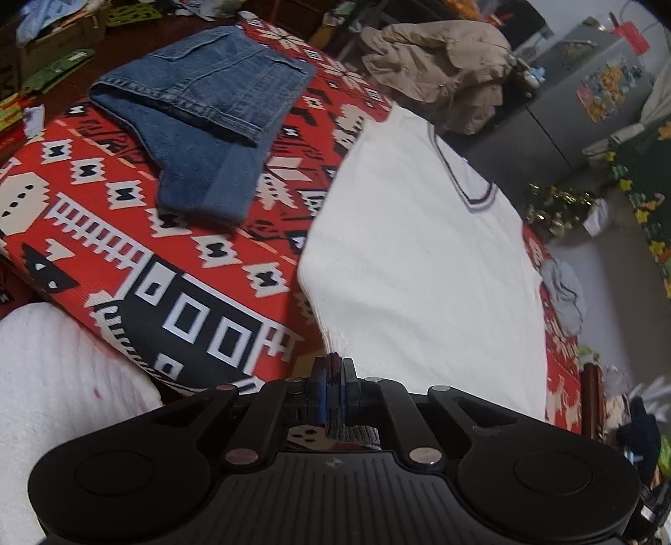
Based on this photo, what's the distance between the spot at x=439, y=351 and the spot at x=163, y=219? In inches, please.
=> About 10.5 in.
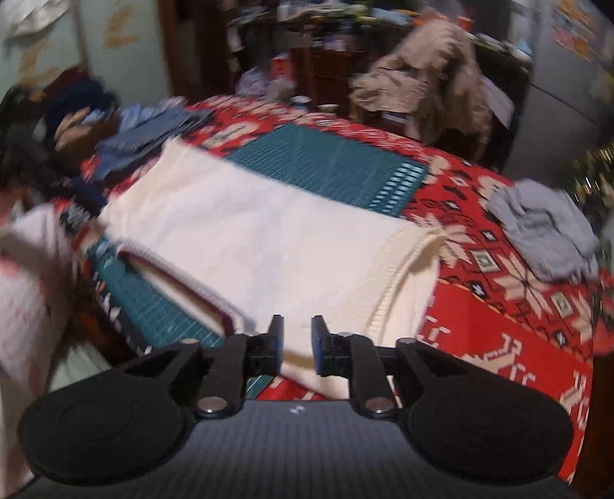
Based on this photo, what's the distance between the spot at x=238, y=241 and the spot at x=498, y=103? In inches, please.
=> About 62.8 in.
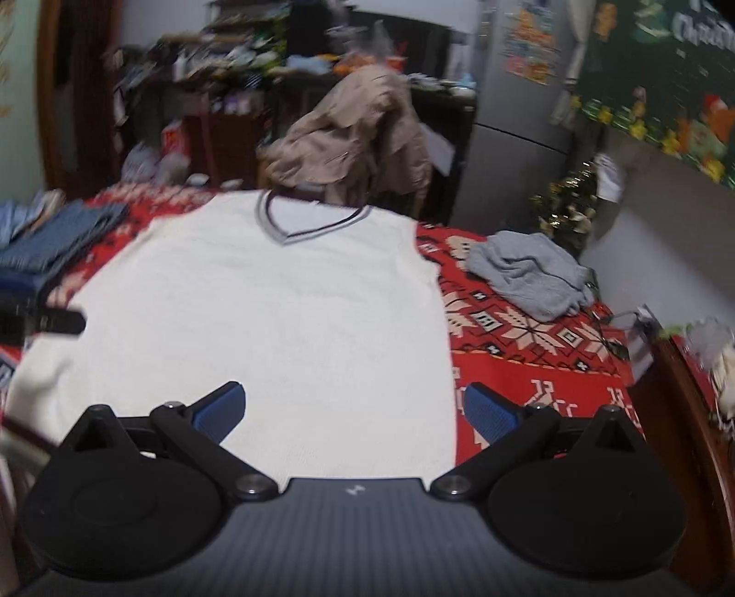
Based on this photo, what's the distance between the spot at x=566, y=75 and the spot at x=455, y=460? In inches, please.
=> About 67.9 in.
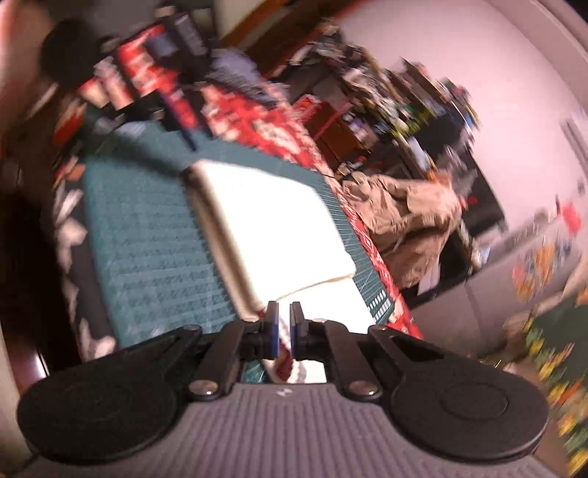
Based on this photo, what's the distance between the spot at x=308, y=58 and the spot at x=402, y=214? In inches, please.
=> About 76.0 in.
